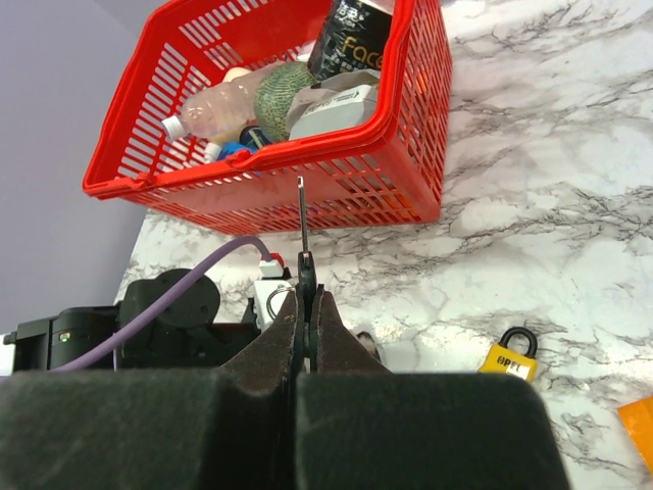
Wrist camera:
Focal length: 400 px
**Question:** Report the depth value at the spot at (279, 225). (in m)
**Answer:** 0.590 metres

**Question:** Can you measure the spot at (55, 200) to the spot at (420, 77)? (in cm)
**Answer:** 71.7 centimetres

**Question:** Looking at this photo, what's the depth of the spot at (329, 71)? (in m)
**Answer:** 0.463 metres

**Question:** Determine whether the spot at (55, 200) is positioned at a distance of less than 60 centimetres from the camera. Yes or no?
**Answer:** no

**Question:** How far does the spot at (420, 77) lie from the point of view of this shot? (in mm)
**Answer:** 406 millimetres

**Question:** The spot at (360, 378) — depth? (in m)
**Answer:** 0.034 metres

